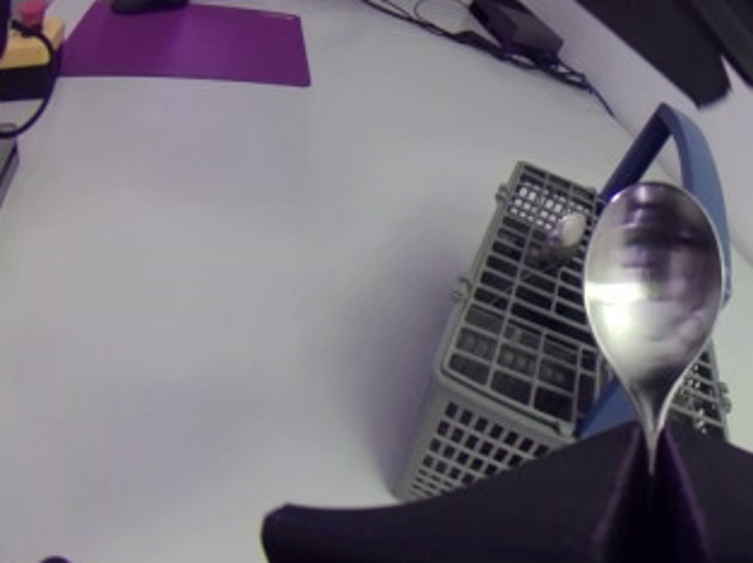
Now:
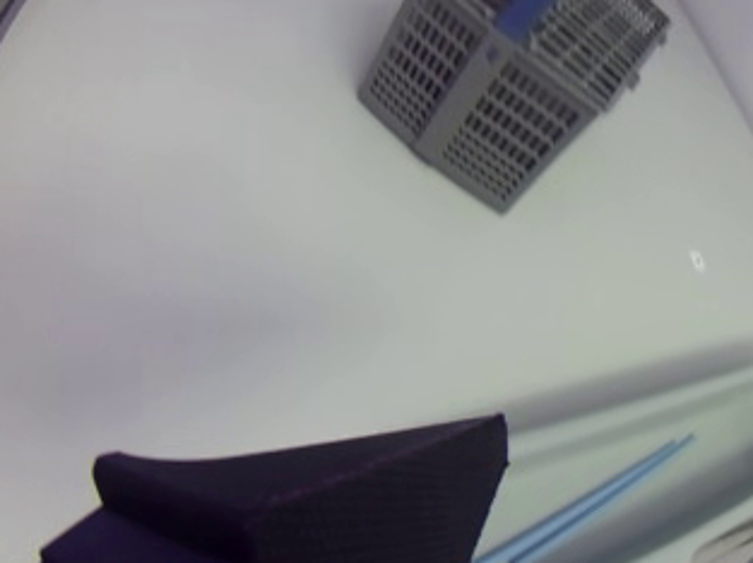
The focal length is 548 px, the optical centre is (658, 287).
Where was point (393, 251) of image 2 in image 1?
out of view
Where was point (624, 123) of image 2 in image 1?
hidden
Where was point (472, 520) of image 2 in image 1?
on the gripper
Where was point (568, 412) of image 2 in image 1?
out of view
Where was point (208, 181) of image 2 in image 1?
out of view
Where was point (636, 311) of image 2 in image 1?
out of view
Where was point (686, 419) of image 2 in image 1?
out of view
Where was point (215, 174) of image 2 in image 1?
out of view
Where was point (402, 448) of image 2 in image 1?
on the gripper
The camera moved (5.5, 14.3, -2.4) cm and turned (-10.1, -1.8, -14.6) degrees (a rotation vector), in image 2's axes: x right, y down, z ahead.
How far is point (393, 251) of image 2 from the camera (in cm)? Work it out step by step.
Same point in image 1: out of view, so can't triangulate
Depth by eye: about 29.8 cm
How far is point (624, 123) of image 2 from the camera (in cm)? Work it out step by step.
Same point in image 1: hidden, so can't triangulate
Depth by eye: about 54.3 cm
